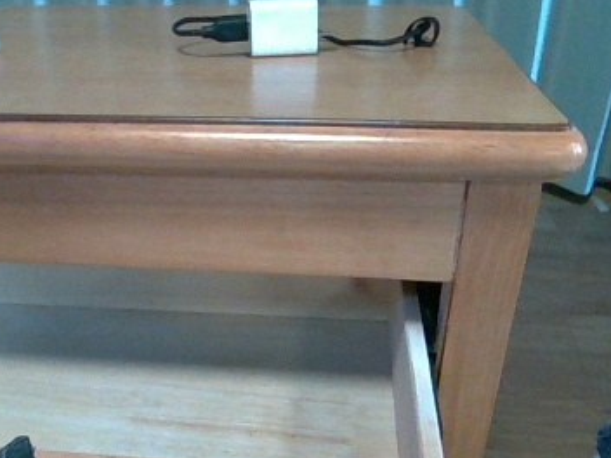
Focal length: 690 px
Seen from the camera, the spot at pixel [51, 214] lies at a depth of 39.0 centimetres.
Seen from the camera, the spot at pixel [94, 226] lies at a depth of 39.2 centimetres.
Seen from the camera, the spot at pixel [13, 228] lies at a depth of 39.5 centimetres.
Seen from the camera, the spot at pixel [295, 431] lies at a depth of 43.4 centimetres.
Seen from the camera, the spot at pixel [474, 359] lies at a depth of 41.8 centimetres.
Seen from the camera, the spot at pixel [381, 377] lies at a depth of 48.7 centimetres.
